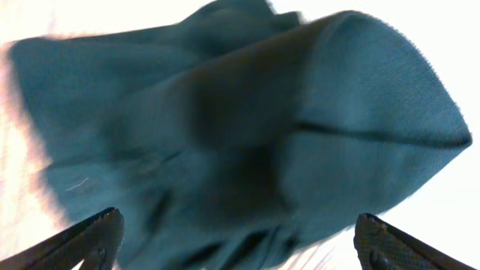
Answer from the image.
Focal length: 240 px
Query: What is the Euclidean distance from the gripper fingertips to the black fabric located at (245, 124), in centimeters? No need to be exact. Return JSON.
Result: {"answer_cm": 10}
